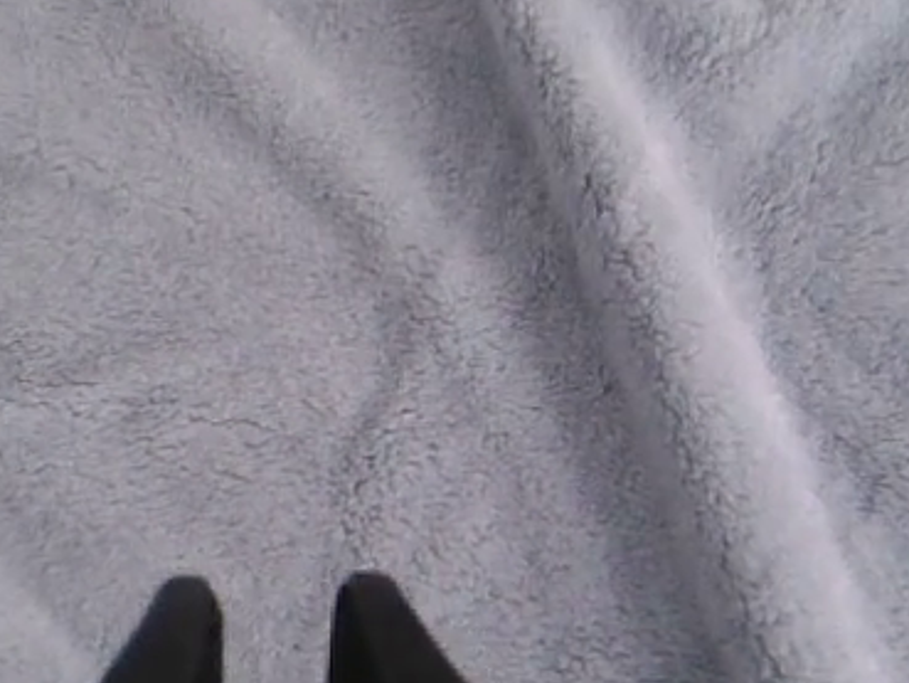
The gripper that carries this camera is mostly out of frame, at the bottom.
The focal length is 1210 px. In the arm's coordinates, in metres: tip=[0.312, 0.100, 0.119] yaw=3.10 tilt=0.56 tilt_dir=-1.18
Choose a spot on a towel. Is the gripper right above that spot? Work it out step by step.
Towel: at (523, 208)
Spot straight below the gripper: (424, 596)
Error right in the image ≈ 0.019 m
Error up in the image ≈ 0.076 m
Image right, in the arm's axes = (cos(yaw), sin(yaw)) = (cos(3.10), sin(3.10)) = (-0.999, 0.042)
Image up, in the arm's axes = (-sin(yaw), cos(yaw)) = (-0.042, -0.999)
Move = error right × image right + error up × image up = 0.019 × (-0.999, 0.042) + 0.076 × (-0.042, -0.999) = (-0.022, -0.075) m
New position = tip + move = (0.312, 0.100) + (-0.022, -0.075) = (0.290, 0.025) m
Distance to move = √((-0.022)² + (-0.075)²) = 0.078 m
Lined up (within 0.02 m)? 0.078 ≥ 0.02, so no
